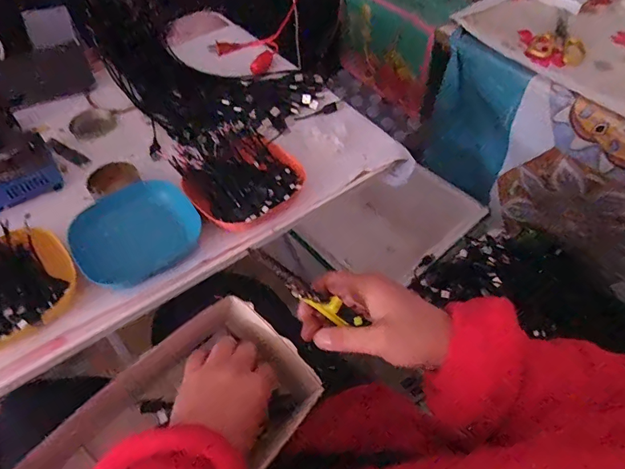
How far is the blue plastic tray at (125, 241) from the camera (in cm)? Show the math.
Edge pixels: (75, 263), (191, 203)
Actual span across the line of sight: about 15.5 cm
Span in pixels = sqrt((191 - 75)^2 + (263 - 203)^2) = 131 px
Focal length: about 440 px
Distance from the camera = focal length * actual span / span in pixels = 440 * 15.5 / 131 = 52.1 cm
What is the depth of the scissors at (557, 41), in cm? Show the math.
Edge pixels: (524, 54), (567, 22)
Actual span across the line of sight: about 9.3 cm
Span in pixels = sqrt((567 - 524)^2 + (54 - 22)^2) = 54 px
Distance from the camera = focal length * actual span / span in pixels = 440 * 9.3 / 54 = 75.8 cm
